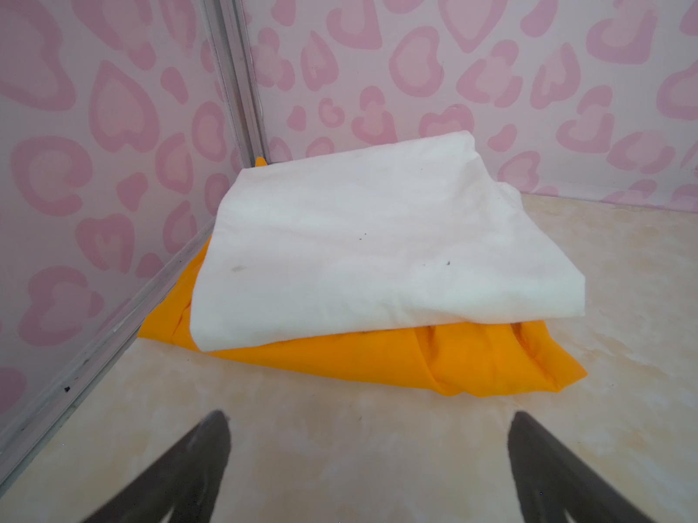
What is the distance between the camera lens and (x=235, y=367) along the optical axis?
0.23m

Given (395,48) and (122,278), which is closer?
(122,278)

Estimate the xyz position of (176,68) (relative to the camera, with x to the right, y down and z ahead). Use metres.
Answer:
(-0.191, -0.203, 0.343)

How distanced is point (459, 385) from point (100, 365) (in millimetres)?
300

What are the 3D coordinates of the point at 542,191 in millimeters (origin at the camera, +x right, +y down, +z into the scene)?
(293, -98, 421)

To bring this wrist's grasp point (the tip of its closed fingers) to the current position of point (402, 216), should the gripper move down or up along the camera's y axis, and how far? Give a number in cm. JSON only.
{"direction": "up", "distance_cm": 8.8}

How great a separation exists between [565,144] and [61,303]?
58.0 cm

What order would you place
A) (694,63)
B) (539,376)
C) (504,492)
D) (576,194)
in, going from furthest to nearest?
(576,194)
(694,63)
(539,376)
(504,492)

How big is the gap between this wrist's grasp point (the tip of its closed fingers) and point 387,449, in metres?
0.11

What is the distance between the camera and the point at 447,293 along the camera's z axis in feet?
0.64

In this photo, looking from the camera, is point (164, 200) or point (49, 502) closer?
point (49, 502)

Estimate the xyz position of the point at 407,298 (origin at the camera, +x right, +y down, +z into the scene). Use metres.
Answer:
(0.040, 0.023, 0.196)

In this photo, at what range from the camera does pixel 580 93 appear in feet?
1.12

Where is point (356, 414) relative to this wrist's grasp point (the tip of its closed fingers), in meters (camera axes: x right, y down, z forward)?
(0.000, 0.045, 0.103)

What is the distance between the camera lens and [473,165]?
286 millimetres

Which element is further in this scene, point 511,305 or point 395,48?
point 395,48

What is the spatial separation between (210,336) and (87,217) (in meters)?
0.18

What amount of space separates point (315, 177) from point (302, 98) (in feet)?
0.67

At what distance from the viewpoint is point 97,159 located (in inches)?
10.97

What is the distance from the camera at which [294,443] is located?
18.6 cm

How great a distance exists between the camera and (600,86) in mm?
332

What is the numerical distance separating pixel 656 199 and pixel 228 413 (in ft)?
1.90

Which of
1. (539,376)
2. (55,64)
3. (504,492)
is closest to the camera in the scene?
(504,492)

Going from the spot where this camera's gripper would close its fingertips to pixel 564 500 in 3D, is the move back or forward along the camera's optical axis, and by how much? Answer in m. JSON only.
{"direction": "back", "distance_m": 0.029}

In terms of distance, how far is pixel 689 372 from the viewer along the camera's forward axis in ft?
0.68

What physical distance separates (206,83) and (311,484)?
1.405 feet

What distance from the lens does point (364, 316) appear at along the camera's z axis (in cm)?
19.8
